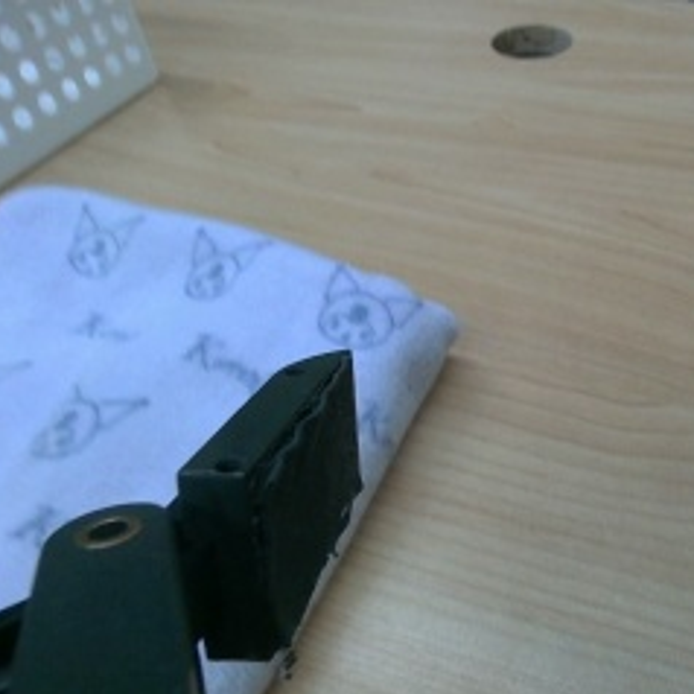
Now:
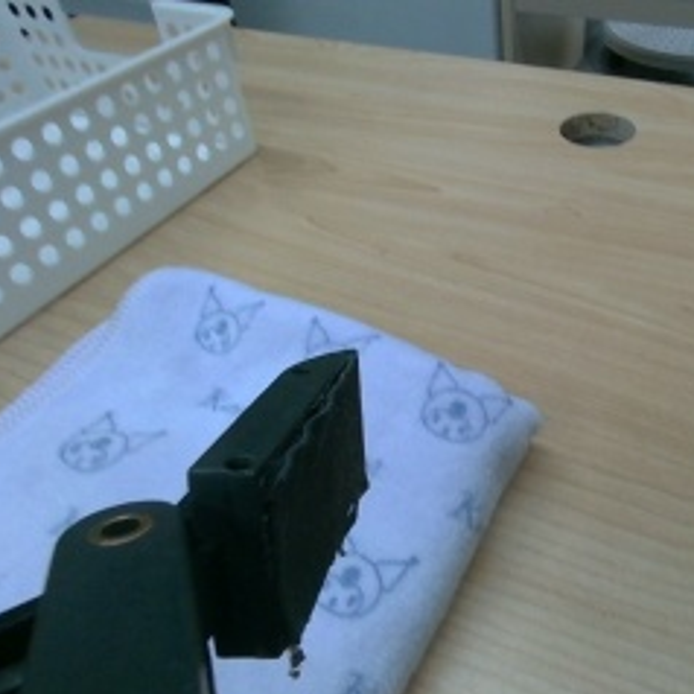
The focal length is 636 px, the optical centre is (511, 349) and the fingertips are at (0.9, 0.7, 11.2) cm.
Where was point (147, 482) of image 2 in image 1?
[5, 416]
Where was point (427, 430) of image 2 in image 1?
[324, 337]
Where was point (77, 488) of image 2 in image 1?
out of view
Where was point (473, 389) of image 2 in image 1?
[377, 291]
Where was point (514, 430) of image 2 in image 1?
[425, 334]
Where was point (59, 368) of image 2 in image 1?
out of view
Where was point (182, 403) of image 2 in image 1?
[52, 332]
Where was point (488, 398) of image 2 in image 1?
[394, 300]
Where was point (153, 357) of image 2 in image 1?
[18, 284]
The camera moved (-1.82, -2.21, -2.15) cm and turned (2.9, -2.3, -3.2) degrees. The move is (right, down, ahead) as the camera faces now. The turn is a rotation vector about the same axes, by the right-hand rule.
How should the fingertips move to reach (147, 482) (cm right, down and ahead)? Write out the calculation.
In image 1: (5, 416)
Lens distortion: small
With the camera's turn undone = (5, 416) rotated by (-2.9, 2.3, 3.2) degrees = (39, 419)
Shift in x = 39 − 147 = -108 px
Pixels from centre = 39 − 511 = -472 px
Depth = (focal length × move right − pixels from centre × move ahead) / shift = (636 × (-1.82) − (-472) × (-2.15)) / (-108) = (-1157.52 − 1014.8) / (-108) = -2172.32 / (-108) = 20.1 cm
Right of the camera = (x − centre x) × depth / focal length = (147 − 511) × 20.1 / 636 = -11.5 cm
Down from the camera = (y − centre y) × depth / focal length = (482 − 349) × 20.1 / 636 = 4.2 cm
From the fingertips = (right, down, depth) − fingertips = (-11.5, 4.2, 20.1) − (0.9, 0.7, 11.2) = (-12.4, 3.5, 8.9) cm
Would closing now pinch that exact spot? no
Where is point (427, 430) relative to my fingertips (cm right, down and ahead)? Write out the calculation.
In image 1: (324, 337)
Lens distortion: small
With the camera's turn undone = (324, 337) rotated by (-2.9, 2.3, 3.2) degrees = (351, 360)
Shift in x = 351 − 427 = -76 px
Pixels from centre = 351 − 511 = -160 px
Depth = (focal length × move right − pixels from centre × move ahead) / shift = (636 × (-1.82) − (-160) × (-2.15)) / (-76) = (-1157.52 − 344) / (-76) = -1501.52 / (-76) = 19.8 cm
Right of the camera = (x − centre x) × depth / focal length = (427 − 511) × 19.8 / 636 = -2.6 cm
Down from the camera = (y − centre y) × depth / focal length = (430 − 349) × 19.8 / 636 = 2.5 cm
From the fingertips = (right, down, depth) − fingertips = (-2.6, 2.5, 19.8) − (0.9, 0.7, 11.2) = (-3.5, 1.8, 8.6) cm
Would closing now pinch that exact spot? no
